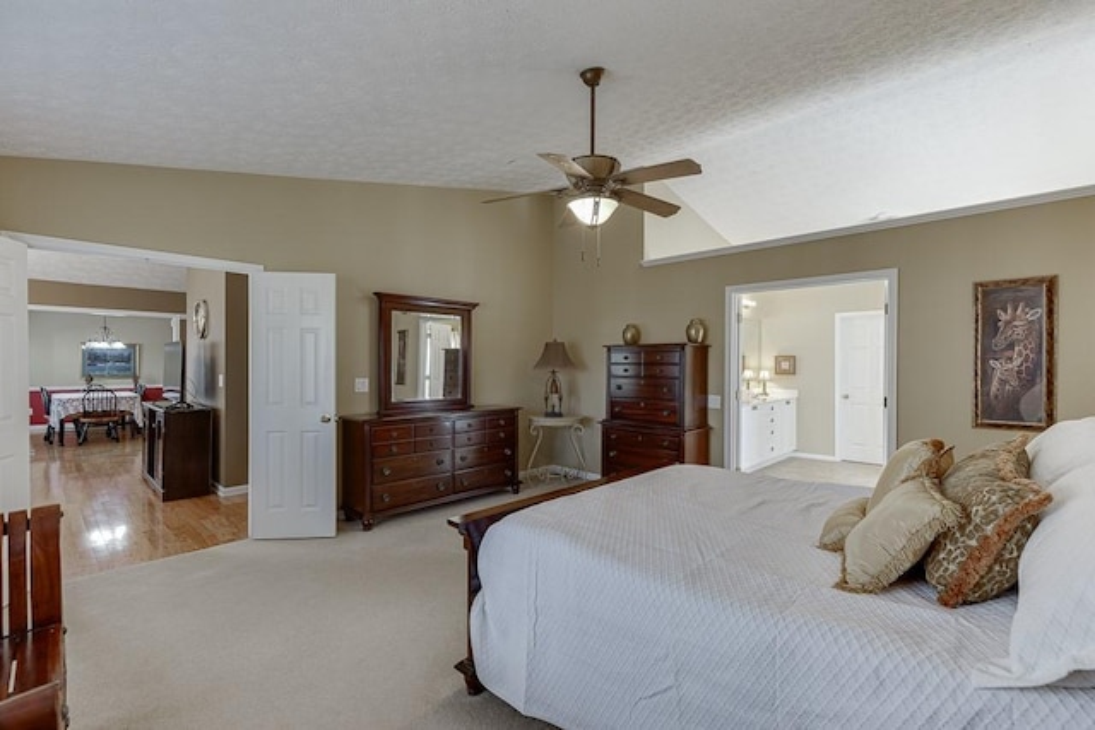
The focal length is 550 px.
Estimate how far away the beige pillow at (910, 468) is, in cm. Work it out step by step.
Edges: (868, 498), (954, 460)
True span ≈ 32.9 cm
Span in the image = sqrt((954 - 868)^2 + (498 - 460)^2) = 94 px
Distance from the camera = focal length * true span / span in the image = 550 * 32.9 / 94 = 192.5 cm
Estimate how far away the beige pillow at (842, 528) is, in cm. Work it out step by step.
Edges: (861, 497), (825, 550)
True span ≈ 22.0 cm
Span in the image = sqrt((861 - 825)^2 + (550 - 497)^2) = 64 px
Distance from the camera = focal length * true span / span in the image = 550 * 22.0 / 64 = 189.1 cm
